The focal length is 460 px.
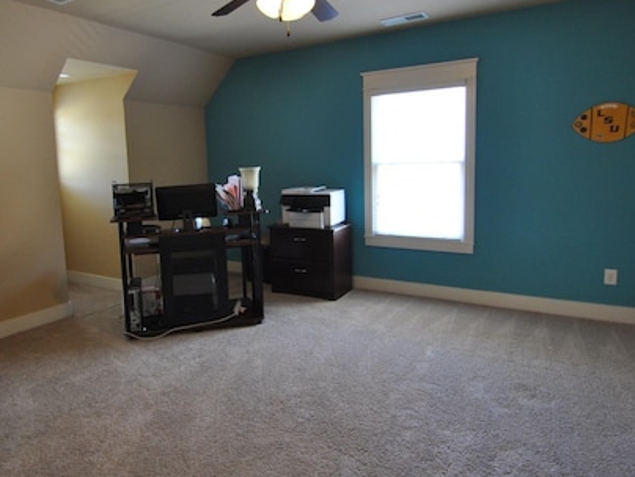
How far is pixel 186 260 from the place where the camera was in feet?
12.2

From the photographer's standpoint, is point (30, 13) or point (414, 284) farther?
point (414, 284)

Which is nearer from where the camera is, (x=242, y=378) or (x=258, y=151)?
(x=242, y=378)

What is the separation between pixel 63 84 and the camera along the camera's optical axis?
498cm

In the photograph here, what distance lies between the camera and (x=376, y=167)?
187 inches

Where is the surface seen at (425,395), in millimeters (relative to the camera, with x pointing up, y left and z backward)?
(-910, -610, -2817)

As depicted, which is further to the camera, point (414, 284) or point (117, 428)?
point (414, 284)

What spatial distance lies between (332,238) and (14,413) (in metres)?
2.85

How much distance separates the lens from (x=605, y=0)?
146 inches

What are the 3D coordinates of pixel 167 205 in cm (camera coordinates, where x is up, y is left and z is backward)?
(28, 127, -378)

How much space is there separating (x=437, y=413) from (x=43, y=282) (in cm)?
349

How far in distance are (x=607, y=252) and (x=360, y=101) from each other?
252cm

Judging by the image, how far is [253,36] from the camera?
440cm

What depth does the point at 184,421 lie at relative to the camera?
2515 millimetres

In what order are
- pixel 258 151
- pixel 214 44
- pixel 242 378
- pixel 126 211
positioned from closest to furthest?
pixel 242 378 → pixel 126 211 → pixel 214 44 → pixel 258 151

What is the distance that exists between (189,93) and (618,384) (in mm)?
4772

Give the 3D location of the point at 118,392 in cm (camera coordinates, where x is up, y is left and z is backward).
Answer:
(-95, 124, -280)

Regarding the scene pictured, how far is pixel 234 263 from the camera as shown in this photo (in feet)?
19.1

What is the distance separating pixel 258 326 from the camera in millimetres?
3877

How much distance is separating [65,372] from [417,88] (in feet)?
12.4

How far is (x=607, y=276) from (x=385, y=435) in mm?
2612

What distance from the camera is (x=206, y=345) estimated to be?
3509 mm

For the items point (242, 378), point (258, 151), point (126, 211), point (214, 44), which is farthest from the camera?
point (258, 151)
